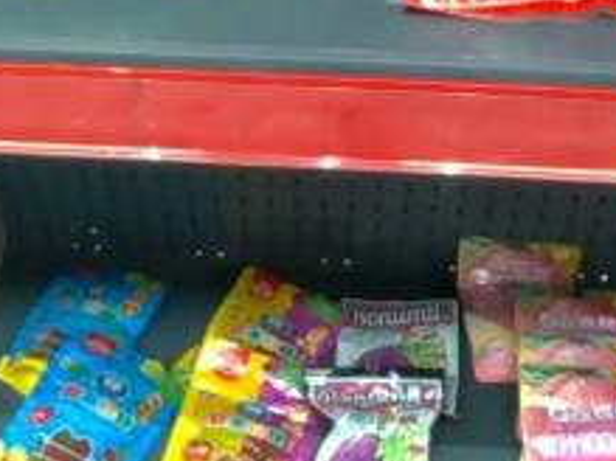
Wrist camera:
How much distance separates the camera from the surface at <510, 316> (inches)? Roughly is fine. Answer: The depth is 32 inches.
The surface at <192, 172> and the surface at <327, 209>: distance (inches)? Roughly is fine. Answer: Looks like 5 inches.
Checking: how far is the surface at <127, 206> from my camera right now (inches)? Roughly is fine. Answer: 34 inches, roughly.
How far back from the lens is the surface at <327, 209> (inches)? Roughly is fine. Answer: Depth: 33 inches.
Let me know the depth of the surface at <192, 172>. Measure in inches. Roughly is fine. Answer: Roughly 32 inches from the viewpoint.
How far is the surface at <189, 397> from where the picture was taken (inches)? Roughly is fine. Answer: About 29 inches from the camera.
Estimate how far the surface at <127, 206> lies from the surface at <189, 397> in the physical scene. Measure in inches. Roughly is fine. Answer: That's roughly 8 inches.
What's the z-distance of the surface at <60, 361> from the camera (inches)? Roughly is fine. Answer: Somewhere near 29 inches.
